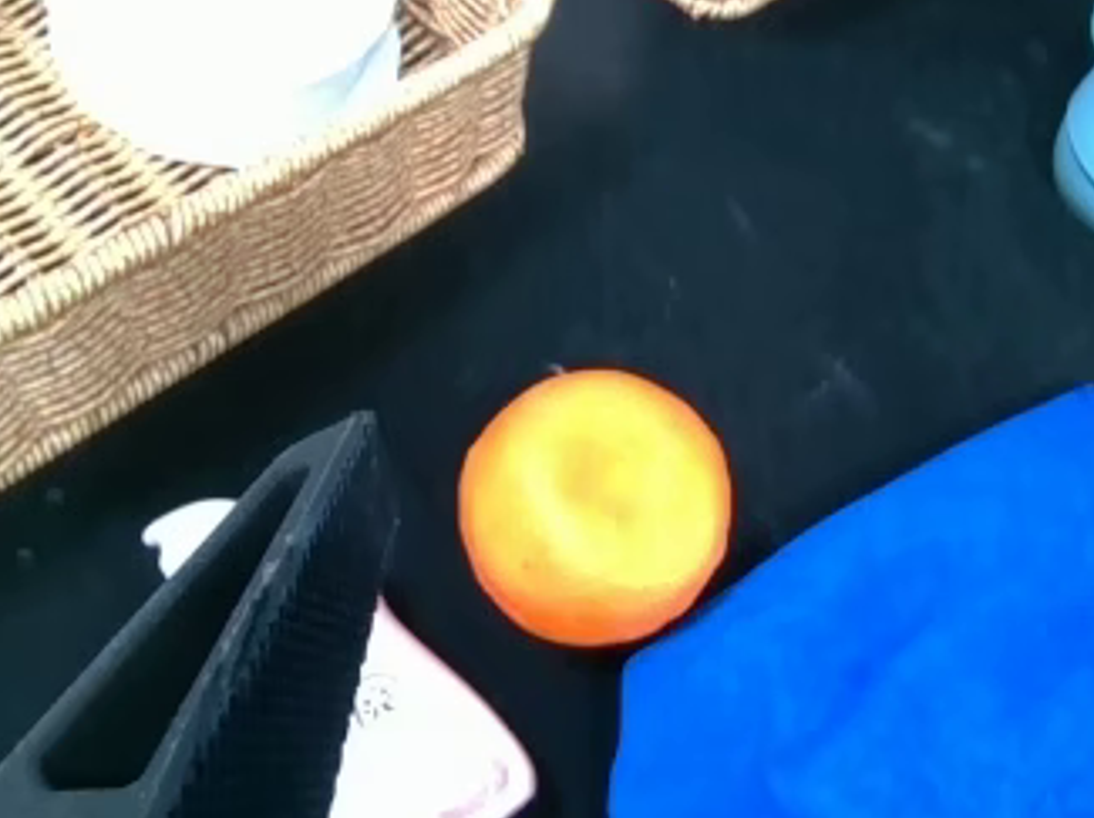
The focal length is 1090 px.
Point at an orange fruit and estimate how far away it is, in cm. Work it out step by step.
Position in the image: (600, 506)
Edges: (595, 368), (595, 648)
Size in the image = 648 - 368 = 280 px
True size ≈ 7.4 cm
Distance from the camera = focal length · true size / size in the image = 1090 · 7.4 / 280 = 28.8 cm
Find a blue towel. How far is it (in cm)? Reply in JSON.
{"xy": [910, 745], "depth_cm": 28.8}
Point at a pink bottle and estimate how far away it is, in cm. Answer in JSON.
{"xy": [415, 796], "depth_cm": 25.8}
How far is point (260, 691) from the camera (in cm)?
8.7
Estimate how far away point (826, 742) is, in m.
0.286
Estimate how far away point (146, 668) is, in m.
0.083
